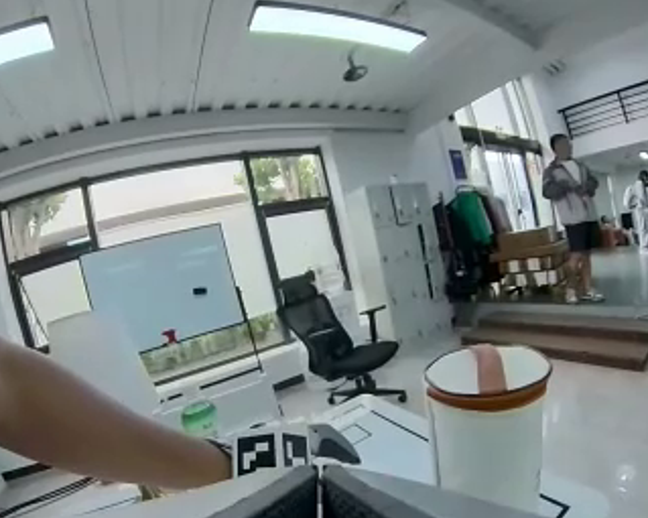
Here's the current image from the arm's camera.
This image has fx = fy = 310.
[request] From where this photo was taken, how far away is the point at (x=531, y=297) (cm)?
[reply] 320.6 cm
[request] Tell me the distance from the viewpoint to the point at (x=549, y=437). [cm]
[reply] 137.3 cm
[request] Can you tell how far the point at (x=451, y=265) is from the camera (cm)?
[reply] 352.9 cm
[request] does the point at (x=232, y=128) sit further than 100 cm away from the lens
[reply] Yes
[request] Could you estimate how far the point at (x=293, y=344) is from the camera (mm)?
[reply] 3250 mm
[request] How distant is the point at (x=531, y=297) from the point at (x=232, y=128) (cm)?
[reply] 371.8 cm
